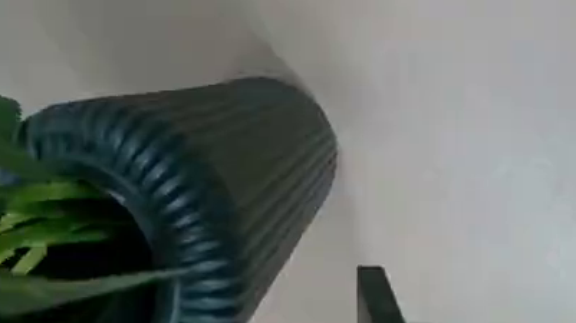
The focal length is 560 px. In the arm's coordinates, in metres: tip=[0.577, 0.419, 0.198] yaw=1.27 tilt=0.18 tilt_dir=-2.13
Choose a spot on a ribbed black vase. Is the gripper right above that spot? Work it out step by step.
Ribbed black vase: at (221, 168)
Where the gripper would land: (264, 255)
Offset right in the picture ≈ -0.014 m
Offset up in the picture ≈ 0.027 m
Picture right, in the arm's axes = (cos(yaw), sin(yaw)) = (cos(1.27), sin(1.27)) = (0.296, 0.955)
Picture up, in the arm's axes = (-sin(yaw), cos(yaw)) = (-0.955, 0.296)
Move = offset right × picture right + offset up × picture up = -0.014 × (0.296, 0.955) + 0.027 × (-0.955, 0.296) = (-0.030, -0.005) m
Target = tip + move = (0.577, 0.419) + (-0.030, -0.005) = (0.547, 0.414) m
Distance to move = √((-0.030)² + (-0.005)²) = 0.030 m
Lined up (within 0.02 m)? 0.030 ≥ 0.02, so no
